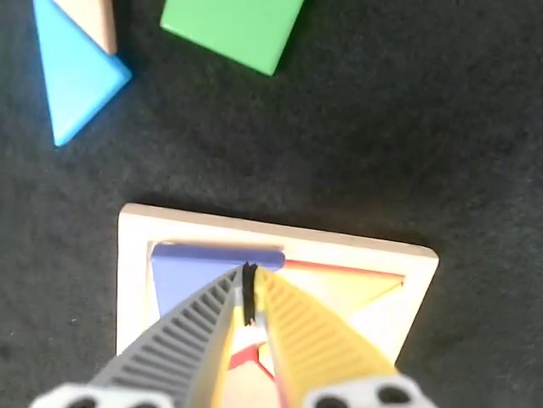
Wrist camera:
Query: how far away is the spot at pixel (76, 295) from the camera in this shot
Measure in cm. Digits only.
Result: 15.1
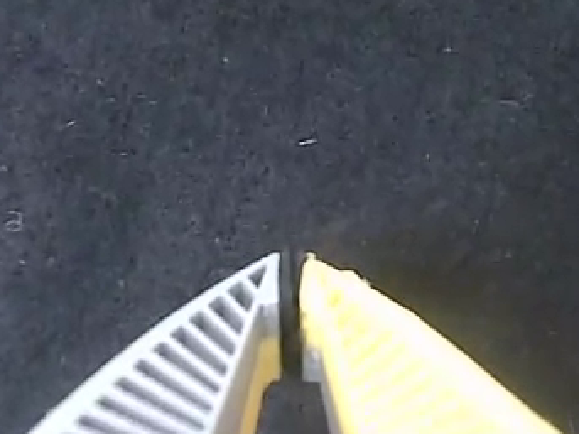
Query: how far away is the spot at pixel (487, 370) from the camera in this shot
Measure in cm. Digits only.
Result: 16.7
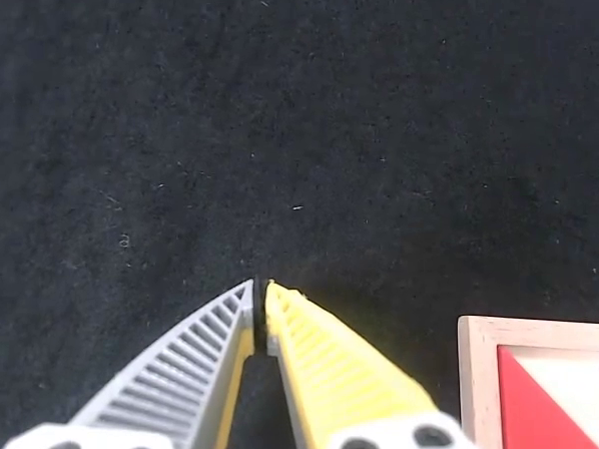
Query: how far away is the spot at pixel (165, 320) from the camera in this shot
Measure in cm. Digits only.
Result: 16.2
